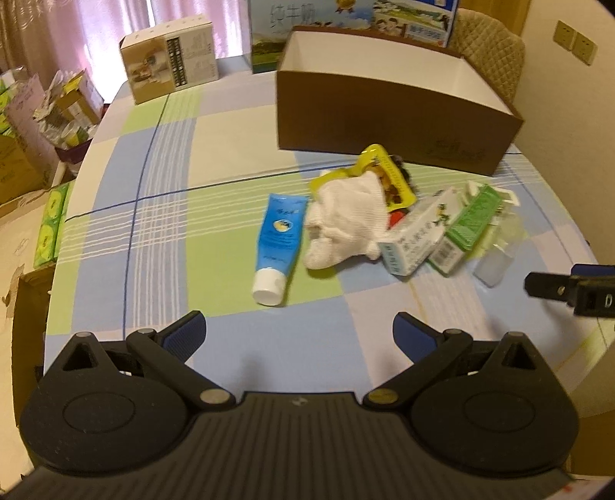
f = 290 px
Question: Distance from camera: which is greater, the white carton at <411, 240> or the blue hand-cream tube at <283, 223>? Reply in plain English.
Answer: Seen from the camera, of the white carton at <411, 240> and the blue hand-cream tube at <283, 223> the further one is the blue hand-cream tube.

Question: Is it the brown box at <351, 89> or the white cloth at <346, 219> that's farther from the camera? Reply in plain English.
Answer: Between the brown box at <351, 89> and the white cloth at <346, 219>, the greater distance from the camera belongs to the brown box.

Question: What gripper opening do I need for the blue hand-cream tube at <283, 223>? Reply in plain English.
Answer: The real width of the blue hand-cream tube at <283, 223> is roughly 1.5 inches.

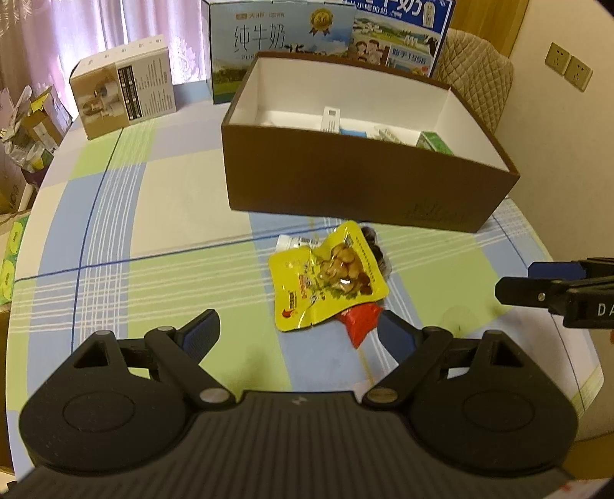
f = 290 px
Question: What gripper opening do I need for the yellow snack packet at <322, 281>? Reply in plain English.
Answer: The real width of the yellow snack packet at <322, 281> is roughly 2.7 inches.

